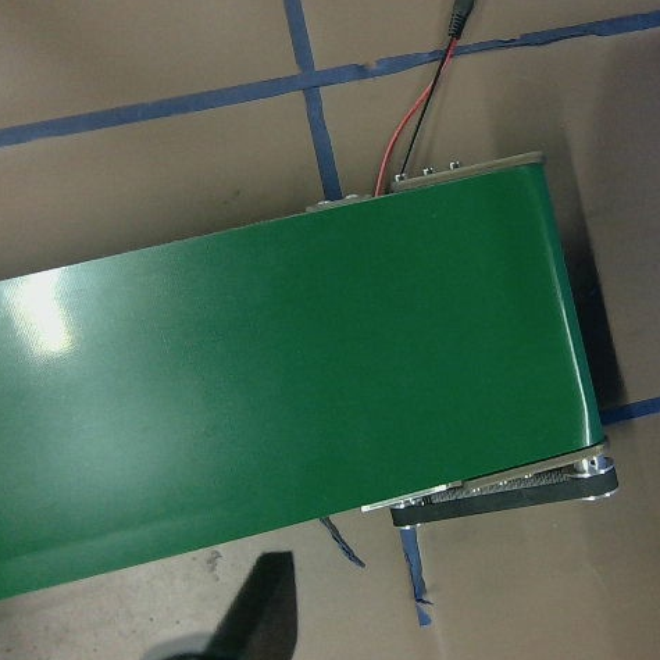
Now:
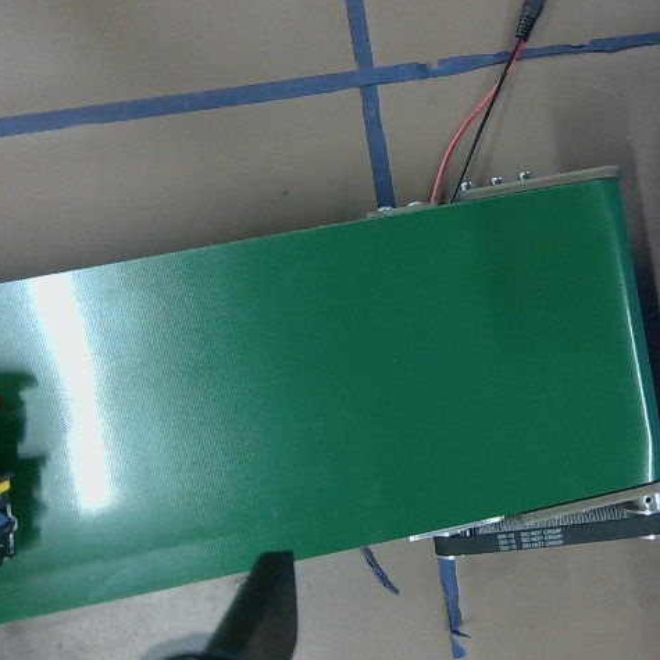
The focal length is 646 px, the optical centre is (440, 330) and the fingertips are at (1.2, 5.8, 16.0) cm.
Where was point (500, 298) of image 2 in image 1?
[440, 280]
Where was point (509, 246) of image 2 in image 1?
[443, 232]
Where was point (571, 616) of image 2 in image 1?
[530, 580]
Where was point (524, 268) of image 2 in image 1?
[459, 252]
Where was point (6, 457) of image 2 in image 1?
out of view
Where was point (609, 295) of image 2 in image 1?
[540, 274]
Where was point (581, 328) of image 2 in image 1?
[515, 306]
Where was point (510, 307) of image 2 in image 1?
[449, 289]
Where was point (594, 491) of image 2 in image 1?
[535, 456]
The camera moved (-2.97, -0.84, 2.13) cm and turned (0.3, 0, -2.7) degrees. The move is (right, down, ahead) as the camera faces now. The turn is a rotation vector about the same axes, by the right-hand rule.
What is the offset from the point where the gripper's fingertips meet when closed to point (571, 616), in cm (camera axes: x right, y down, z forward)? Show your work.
Match in image 1: (530, 580)
Lens distortion: small
Corrected for the turn = (530, 580) rotated by (-0.3, 0, 2.7) degrees = (518, 588)
Parallax in x = 518 - 571 = -53 px
Pixels from centre = 518 - 440 = 78 px
Depth = (focal length × move right - pixels from centre × move ahead) / parallax = (646 × (-2.97) - 78 × 2.13) / (-53) = (-1918.62 - 166.14) / (-53) = -2084.76 / (-53) = 39.3 cm
Right of the camera = (x - centre x) × depth / focal length = (571 - 440) × 39.3 / 646 = 8.0 cm
Down from the camera = (y - centre y) × depth / focal length = (616 - 330) × 39.3 / 646 = 17.4 cm
Offset = (right, down, depth) - fingertips = (8.0, 17.4, 39.3) - (1.2, 5.8, 16.0) = (6.8, 11.6, 23.3) cm
Is that point where the fingertips would close? no
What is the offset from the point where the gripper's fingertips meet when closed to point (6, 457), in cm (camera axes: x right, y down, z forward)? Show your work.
Match in image 1: out of view, so can't triangulate
Depth ≈ 29.0 cm
Right of the camera = (x - centre x) × depth / focal length = (6 - 440) × 29.0 / 646 = -19.5 cm
Down from the camera = (y - centre y) × depth / focal length = (457 - 330) × 29.0 / 646 = 5.7 cm
Offset = (right, down, depth) - fingertips = (-19.5, 5.7, 29.0) - (1.2, 5.8, 16.0) = (-20.7, -0.1, 13.0) cm
Is that point where the fingertips would close? no
